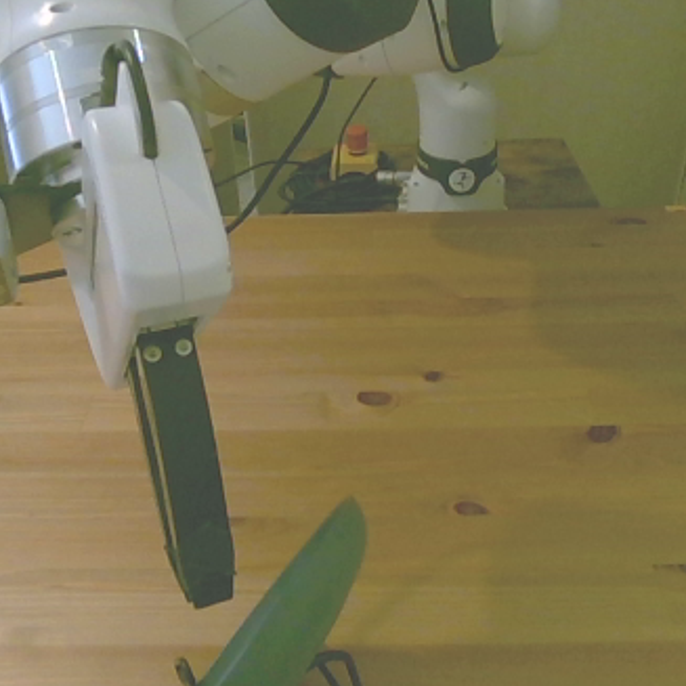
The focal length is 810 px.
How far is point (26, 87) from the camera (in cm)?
31.3
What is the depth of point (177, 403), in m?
0.30
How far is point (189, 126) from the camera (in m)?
0.26
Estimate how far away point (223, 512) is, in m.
0.31
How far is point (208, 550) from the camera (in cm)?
30.5
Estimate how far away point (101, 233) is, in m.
0.27
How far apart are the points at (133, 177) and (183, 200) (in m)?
0.02
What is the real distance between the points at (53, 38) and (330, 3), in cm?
12.0
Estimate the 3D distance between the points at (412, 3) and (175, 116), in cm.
17.2
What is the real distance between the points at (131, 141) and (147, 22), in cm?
9.7
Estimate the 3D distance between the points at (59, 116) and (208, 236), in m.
0.10
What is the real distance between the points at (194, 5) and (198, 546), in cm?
24.3
